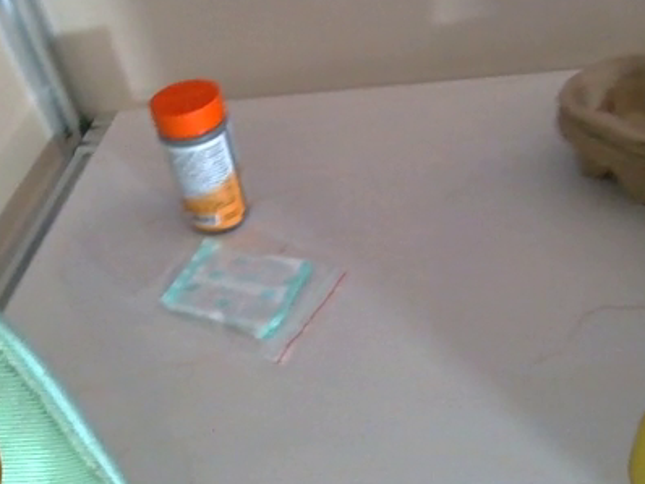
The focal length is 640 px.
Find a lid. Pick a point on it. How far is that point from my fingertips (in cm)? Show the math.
Where the fingertips would meet: at (311, 445), depth ≈ 9.4 cm
Lid: at (187, 110), depth ≈ 43.1 cm
Ahead = object depth − fingertip depth = 43.1 − 9.4 = 33.7 cm
Right of the fingertips ≈ -7.8 cm
Down from the fingertips ≈ -10.1 cm
Straight-line distance = √(ahead² + right² + down²) = √(33.7² + (-7.8)² + (-10.1)²) = 36.0 cm
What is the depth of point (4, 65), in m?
0.61
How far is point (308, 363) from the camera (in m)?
0.39
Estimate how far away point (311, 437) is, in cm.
35.0
